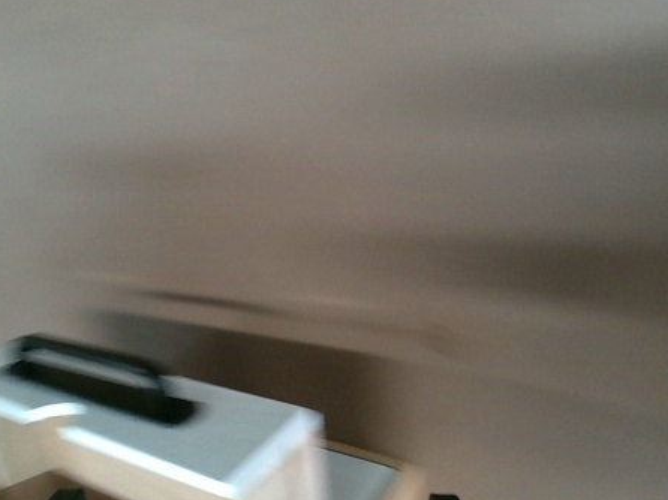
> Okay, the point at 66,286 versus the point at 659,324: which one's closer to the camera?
The point at 659,324
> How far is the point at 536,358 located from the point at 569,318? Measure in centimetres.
3.7 centimeters
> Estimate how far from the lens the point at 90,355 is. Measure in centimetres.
38.5 centimeters
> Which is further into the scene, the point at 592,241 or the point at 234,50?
The point at 234,50
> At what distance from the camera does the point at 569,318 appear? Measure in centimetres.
36.5 centimeters
